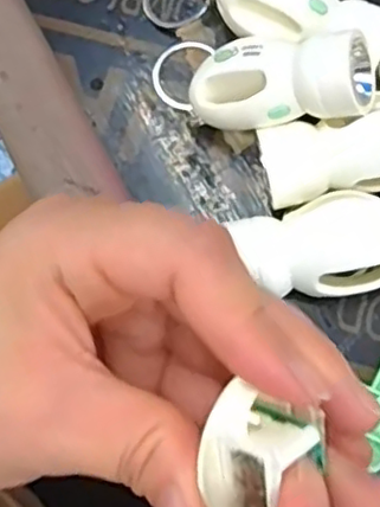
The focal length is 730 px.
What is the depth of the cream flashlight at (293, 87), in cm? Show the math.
Endpoints: (188, 91), (373, 74)
Actual span ≈ 6.6 cm
Apparent span = √((373 − 188)² + (91 − 74)²) = 186 px
Distance from the camera = focal length × actual span ÷ apparent span = 730 × 6.6 ÷ 186 = 25.9 cm
